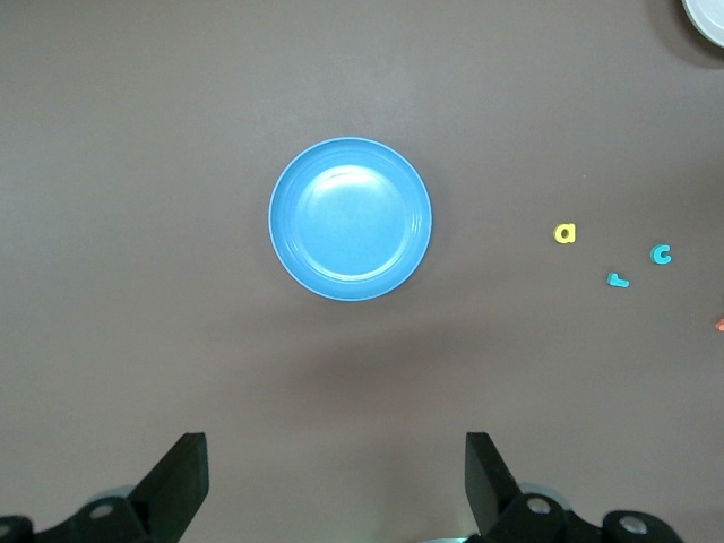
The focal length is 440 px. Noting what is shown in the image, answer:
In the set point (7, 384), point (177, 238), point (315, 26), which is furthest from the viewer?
point (7, 384)

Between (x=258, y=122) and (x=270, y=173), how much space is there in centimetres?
6.2

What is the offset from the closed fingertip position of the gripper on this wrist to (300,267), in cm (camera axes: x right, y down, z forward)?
(-7.1, -7.3, 38.6)

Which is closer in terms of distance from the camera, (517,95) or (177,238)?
(517,95)

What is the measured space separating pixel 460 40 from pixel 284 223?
0.302 metres

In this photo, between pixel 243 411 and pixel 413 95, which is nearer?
pixel 413 95

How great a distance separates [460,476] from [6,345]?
65.2cm

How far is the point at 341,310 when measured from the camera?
0.576 meters

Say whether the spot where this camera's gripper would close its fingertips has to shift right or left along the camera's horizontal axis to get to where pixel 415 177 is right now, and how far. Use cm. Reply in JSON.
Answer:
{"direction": "right", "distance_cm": 7.0}

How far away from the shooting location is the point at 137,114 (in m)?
0.528

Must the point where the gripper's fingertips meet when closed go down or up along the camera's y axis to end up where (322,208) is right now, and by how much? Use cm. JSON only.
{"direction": "up", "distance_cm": 14.6}

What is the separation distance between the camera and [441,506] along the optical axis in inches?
25.02

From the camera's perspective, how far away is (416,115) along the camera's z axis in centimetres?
52.9

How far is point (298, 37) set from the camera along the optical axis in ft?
1.676

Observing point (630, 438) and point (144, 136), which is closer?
point (144, 136)

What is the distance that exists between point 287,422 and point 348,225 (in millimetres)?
287

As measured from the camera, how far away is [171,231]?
55.6 cm

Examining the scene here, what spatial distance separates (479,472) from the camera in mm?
132

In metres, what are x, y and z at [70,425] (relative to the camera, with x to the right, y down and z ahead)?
(-0.414, 0.210, 0.610)

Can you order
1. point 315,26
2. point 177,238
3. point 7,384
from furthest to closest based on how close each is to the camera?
1. point 7,384
2. point 177,238
3. point 315,26

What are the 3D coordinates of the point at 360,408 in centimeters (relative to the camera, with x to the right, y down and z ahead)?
(-0.7, 18.3, 60.4)

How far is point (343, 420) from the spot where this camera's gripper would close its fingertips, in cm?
46.5

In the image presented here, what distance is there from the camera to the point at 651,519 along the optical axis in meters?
0.096

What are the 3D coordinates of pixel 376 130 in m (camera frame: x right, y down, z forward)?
(0.013, -0.177, 0.532)

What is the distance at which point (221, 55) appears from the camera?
515 mm

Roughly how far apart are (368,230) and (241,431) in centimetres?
33.3

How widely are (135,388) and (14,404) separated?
173mm
